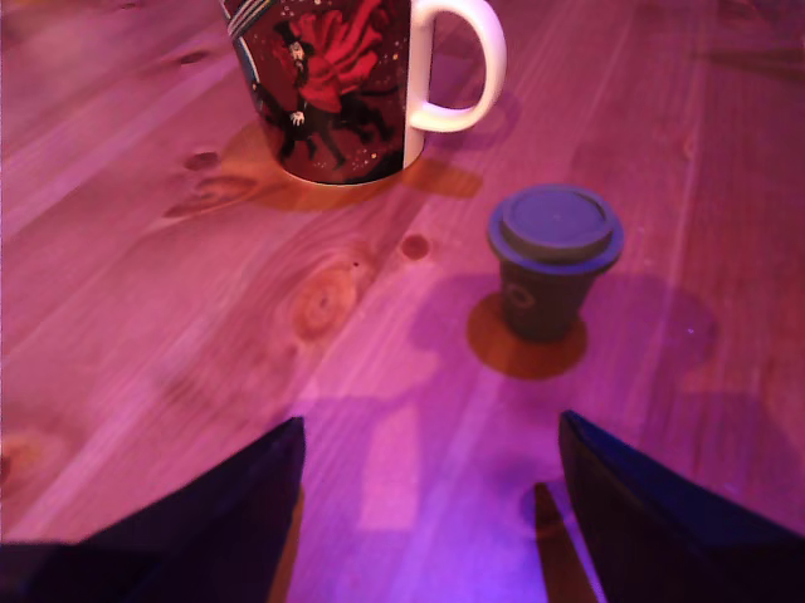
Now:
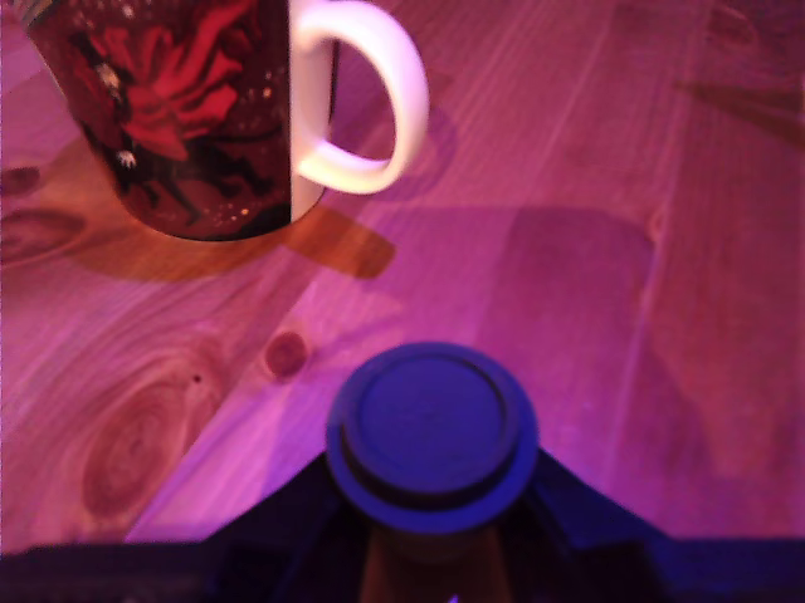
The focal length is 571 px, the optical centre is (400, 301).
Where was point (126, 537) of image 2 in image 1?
[328, 350]
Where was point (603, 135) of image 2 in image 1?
[637, 93]
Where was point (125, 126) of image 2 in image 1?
[301, 90]
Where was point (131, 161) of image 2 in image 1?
[301, 119]
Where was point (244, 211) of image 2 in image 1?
[373, 156]
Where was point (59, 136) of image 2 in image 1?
[225, 131]
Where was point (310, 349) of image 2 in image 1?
[431, 243]
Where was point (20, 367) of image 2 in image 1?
[235, 265]
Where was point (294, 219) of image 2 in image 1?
[405, 166]
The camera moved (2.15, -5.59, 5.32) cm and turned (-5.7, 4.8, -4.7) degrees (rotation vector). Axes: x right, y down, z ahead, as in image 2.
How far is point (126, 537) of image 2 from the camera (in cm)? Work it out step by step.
Same point in image 1: (328, 350)
Lens distortion: small
Corrected for the turn = (328, 350) rotated by (5.7, -4.8, 4.7) degrees = (278, 285)
Parallax in y = 285 − 537 = -252 px
Pixels from centre = 285 − 301 = -16 px
Depth = (focal length × move down − pixels from centre × move ahead) ÷ parallax = (571 × (-5.59) − (-16) × 5.32) ÷ (-252) = (-3191.89 − (-85.12)) ÷ (-252) = -3106.77 ÷ (-252) = 12.3 cm
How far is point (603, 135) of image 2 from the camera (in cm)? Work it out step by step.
Same point in image 1: (637, 93)
Lens distortion: small
Corrected for the turn = (637, 93) rotated by (5.7, -4.8, 4.7) degrees = (609, 53)
Parallax in y = 53 − 135 = -82 px
Pixels from centre = 53 − 301 = -248 px
Depth = (focal length × move down − pixels from centre × move ahead) ÷ parallax = (571 × (-5.59) − (-248) × 5.32) ÷ (-82) = (-3191.89 − (-1319.36)) ÷ (-82) = -1872.53 ÷ (-82) = 22.8 cm
